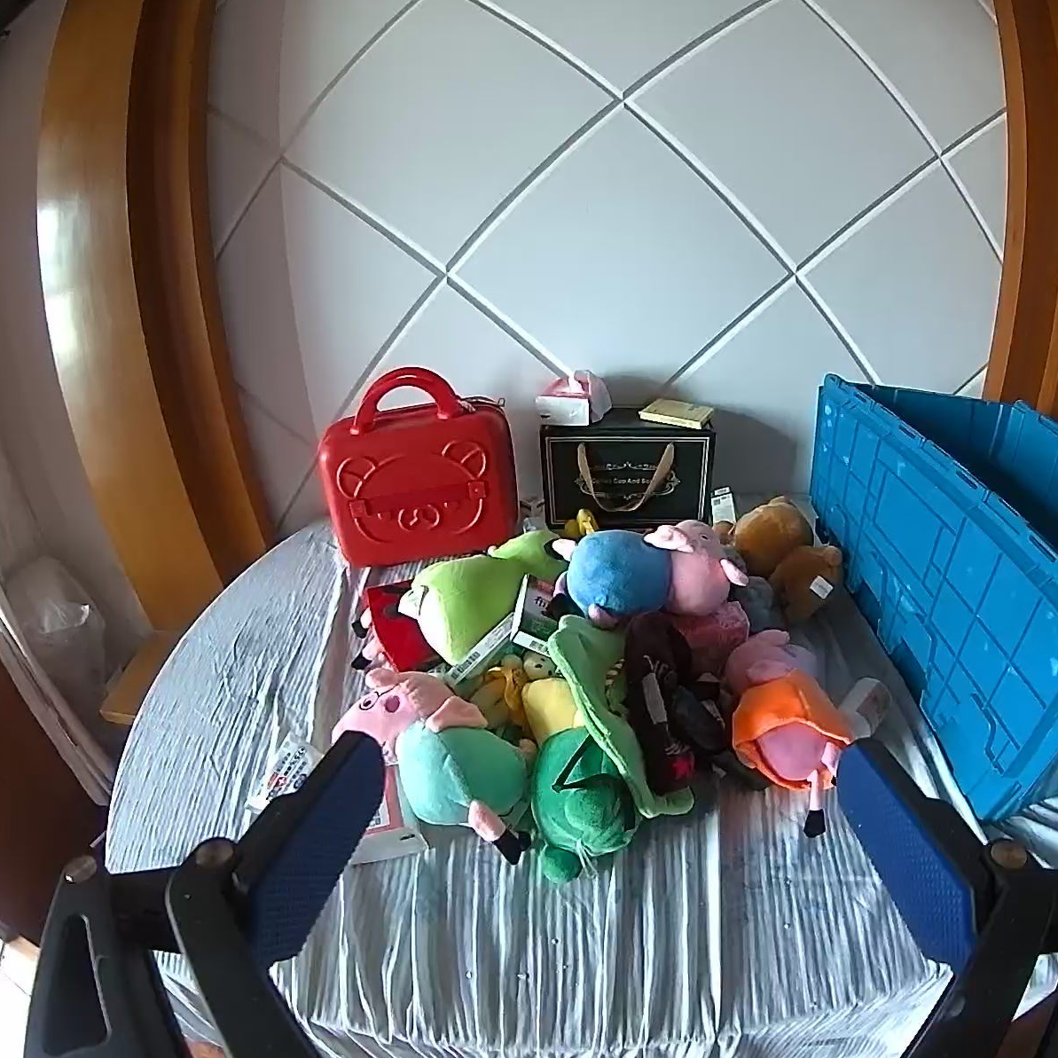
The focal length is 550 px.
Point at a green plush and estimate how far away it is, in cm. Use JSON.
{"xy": [584, 651], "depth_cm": 45.9}
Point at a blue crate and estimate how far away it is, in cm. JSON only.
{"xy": [1042, 670], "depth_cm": 33.2}
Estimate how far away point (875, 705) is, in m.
0.553
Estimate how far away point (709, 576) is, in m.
0.545
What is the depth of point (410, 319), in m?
0.816
